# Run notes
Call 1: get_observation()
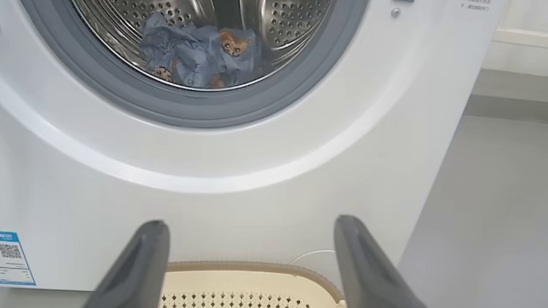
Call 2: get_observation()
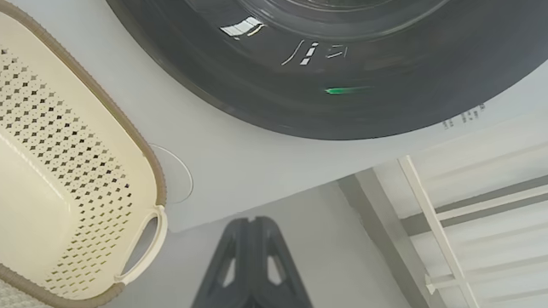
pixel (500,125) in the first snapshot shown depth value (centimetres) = 126.6
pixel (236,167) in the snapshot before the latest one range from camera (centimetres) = 48.0
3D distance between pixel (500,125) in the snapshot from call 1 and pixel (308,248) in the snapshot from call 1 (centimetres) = 99.4
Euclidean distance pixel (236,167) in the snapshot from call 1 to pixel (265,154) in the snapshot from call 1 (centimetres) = 3.7
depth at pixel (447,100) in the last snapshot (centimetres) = 38.5
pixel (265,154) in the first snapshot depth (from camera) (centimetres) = 47.3
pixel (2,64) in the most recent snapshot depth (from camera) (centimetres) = 42.7
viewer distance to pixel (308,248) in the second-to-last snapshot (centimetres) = 53.8
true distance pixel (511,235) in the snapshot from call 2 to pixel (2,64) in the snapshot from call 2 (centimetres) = 176.0
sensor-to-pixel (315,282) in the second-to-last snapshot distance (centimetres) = 49.5
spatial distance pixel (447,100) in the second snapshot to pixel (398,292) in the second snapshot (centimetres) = 146.9
